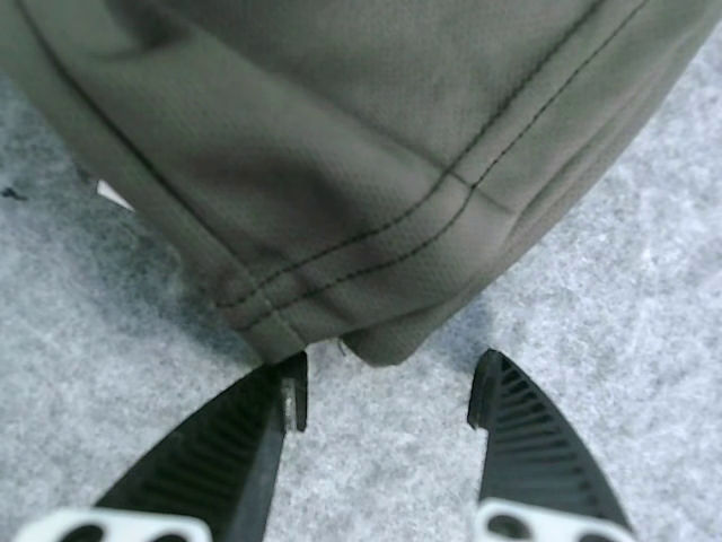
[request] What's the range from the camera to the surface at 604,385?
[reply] The depth is 12.7 cm.
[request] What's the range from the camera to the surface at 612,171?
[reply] The depth is 11.8 cm.
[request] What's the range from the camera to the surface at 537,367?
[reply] The depth is 12.5 cm.
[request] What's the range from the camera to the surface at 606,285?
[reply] The depth is 12.2 cm.
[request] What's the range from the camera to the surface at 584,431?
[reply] The depth is 12.9 cm.
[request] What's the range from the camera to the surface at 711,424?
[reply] The depth is 13.0 cm.
